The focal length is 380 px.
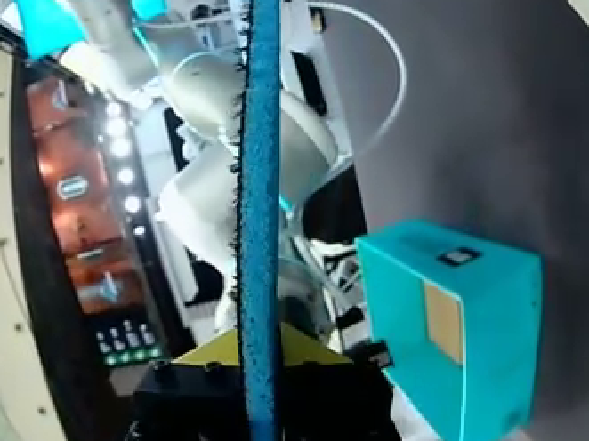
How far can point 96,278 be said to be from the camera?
5.560 m

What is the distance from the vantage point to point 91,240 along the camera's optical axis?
5.502 metres

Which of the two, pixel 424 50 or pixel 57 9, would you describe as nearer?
pixel 424 50

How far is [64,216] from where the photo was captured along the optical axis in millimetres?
5339

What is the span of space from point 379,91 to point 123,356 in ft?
21.319

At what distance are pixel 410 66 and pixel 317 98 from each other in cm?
294.9

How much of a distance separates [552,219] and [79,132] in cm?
633.5

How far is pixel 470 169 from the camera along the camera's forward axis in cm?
53.1

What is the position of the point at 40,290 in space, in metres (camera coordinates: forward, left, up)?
(4.657, 3.761, -1.163)

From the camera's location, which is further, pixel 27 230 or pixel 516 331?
pixel 27 230

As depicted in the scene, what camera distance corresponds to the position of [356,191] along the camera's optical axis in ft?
5.652

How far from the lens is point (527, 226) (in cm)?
43.2

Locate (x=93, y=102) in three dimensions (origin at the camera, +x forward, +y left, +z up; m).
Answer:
(5.287, 3.266, 1.880)

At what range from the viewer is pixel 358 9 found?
696 mm

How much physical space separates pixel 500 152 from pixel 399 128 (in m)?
0.292

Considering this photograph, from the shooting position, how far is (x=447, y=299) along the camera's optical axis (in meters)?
0.690

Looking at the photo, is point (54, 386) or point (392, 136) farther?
point (54, 386)

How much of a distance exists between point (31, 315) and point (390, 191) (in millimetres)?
5379

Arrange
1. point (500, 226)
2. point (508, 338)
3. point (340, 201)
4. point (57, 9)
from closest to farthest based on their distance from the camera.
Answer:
1. point (508, 338)
2. point (500, 226)
3. point (57, 9)
4. point (340, 201)

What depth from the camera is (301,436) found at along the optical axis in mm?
70

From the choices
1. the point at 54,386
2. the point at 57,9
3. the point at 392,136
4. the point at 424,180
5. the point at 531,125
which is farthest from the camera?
the point at 54,386

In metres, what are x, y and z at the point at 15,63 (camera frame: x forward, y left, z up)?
(4.502, 4.551, 2.477)

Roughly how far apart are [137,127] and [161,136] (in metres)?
0.422
